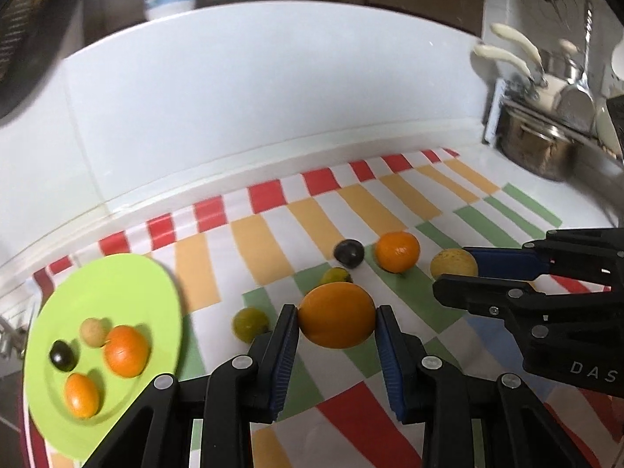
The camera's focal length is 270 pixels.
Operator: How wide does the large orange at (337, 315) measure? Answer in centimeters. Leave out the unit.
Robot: 3.4
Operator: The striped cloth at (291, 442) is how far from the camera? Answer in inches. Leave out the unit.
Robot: 5.2
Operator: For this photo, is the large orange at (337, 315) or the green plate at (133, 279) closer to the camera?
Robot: large orange
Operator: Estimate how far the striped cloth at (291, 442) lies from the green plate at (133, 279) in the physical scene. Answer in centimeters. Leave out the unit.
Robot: 20.5
